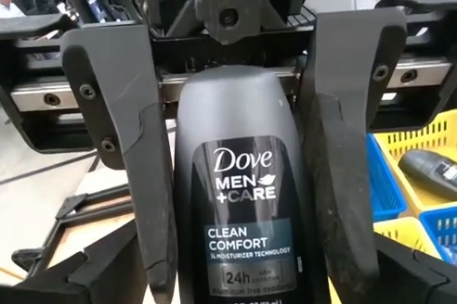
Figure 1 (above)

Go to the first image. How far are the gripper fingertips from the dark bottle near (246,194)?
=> approx. 3.7 centimetres
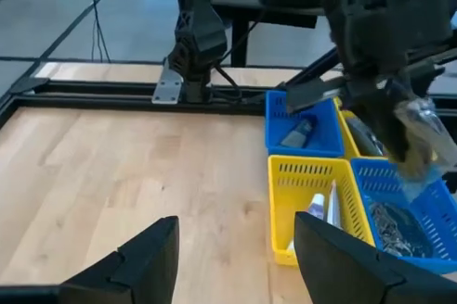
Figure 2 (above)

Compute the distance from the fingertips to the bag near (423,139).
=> approx. 23.5 centimetres
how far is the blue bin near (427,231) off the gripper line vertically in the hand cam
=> down by 15.6 centimetres
